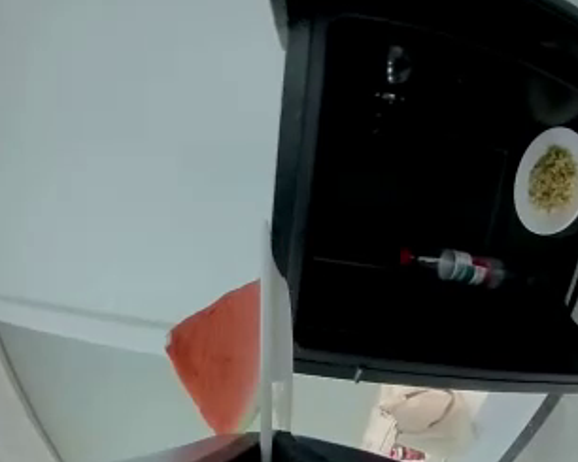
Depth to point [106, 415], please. around 101.7 centimeters
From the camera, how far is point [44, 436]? around 116.6 centimeters
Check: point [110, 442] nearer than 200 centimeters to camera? yes
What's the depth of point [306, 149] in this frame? around 24.4 centimeters
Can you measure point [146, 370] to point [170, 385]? around 11.2 centimeters
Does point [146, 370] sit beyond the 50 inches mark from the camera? no
